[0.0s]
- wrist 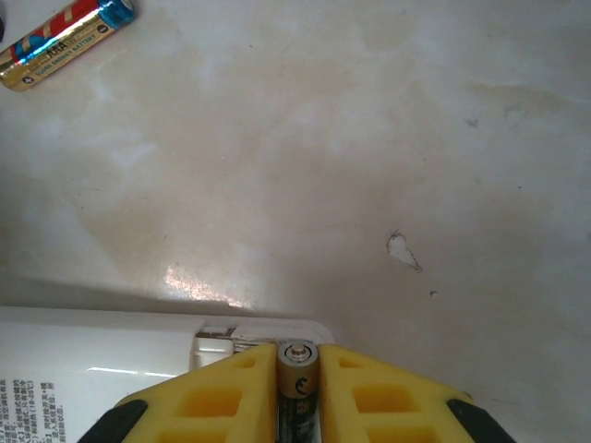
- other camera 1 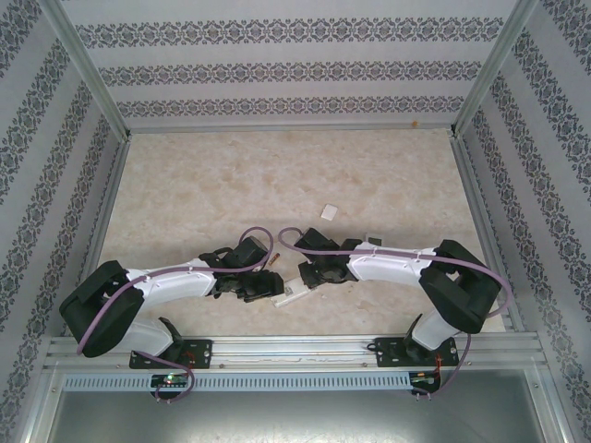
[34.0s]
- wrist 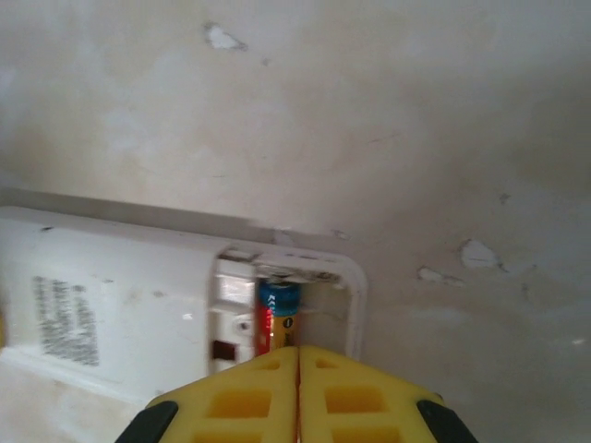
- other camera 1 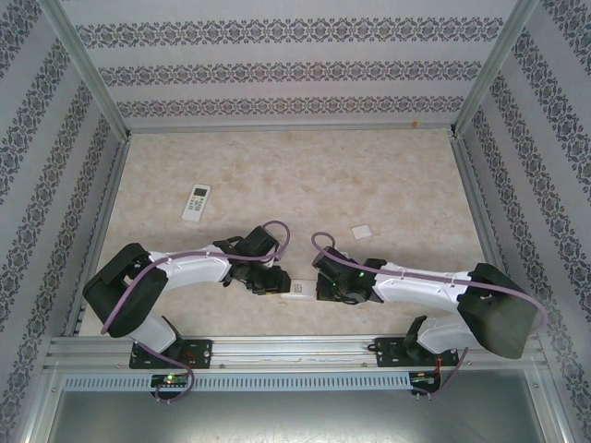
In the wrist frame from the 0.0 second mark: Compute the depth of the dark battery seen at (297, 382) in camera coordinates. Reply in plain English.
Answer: The dark battery seen at (297, 382) is at a depth of 0.083 m.
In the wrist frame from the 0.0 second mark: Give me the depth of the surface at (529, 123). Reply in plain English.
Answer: Measured from the camera, the surface at (529, 123) is 0.087 m away.
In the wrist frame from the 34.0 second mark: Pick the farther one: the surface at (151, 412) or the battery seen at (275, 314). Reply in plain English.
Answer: Between the surface at (151, 412) and the battery seen at (275, 314), the object deeper in the scene is the battery seen at (275, 314).
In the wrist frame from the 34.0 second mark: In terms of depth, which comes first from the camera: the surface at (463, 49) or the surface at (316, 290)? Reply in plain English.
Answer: In the depth comparison of the surface at (463, 49) and the surface at (316, 290), the closer one is the surface at (463, 49).
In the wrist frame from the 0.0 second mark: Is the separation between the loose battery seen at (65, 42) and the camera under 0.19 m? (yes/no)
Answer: yes
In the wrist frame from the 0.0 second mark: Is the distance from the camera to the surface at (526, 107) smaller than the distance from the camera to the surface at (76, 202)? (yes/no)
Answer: yes
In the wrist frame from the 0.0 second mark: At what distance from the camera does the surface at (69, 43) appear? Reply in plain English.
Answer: The distance between the lens and the surface at (69, 43) is 0.096 m.
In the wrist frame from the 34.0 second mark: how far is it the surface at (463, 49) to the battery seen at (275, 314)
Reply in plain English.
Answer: As the crow flies, the surface at (463, 49) to the battery seen at (275, 314) is 0.072 m.
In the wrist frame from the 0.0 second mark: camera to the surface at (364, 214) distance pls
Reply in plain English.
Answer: Looking through the camera, the surface at (364, 214) is about 0.096 m away.
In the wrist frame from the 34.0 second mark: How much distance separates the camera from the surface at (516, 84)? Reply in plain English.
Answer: The range from the camera to the surface at (516, 84) is 0.074 m.
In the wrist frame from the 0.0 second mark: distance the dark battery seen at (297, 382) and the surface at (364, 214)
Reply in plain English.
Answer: Going straight from the dark battery seen at (297, 382) to the surface at (364, 214) covers 0.045 m.
